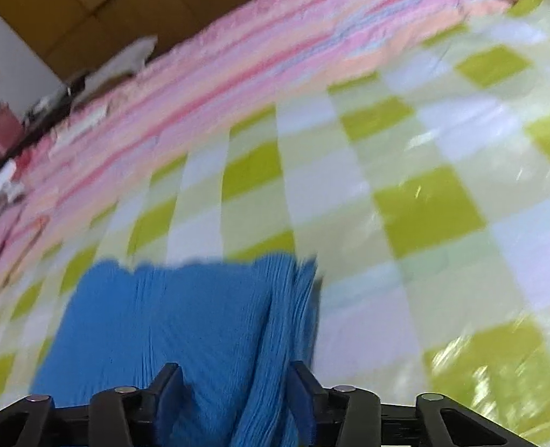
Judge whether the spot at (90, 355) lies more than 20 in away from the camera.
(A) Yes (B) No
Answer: B
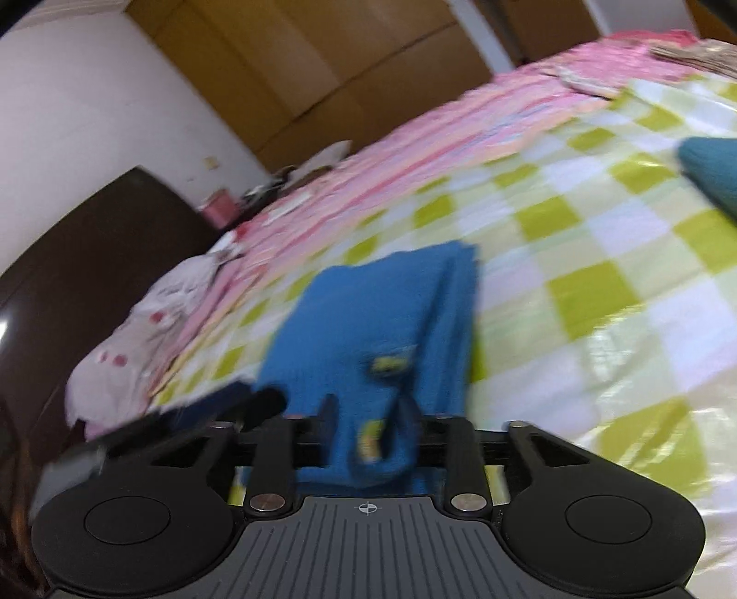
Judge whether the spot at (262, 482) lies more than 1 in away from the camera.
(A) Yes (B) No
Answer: A
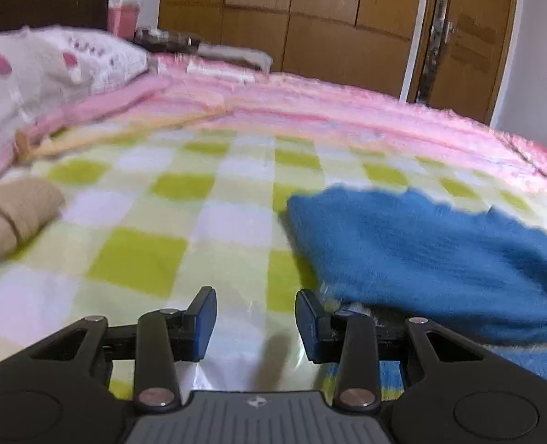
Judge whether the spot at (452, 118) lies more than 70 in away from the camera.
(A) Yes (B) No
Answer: B
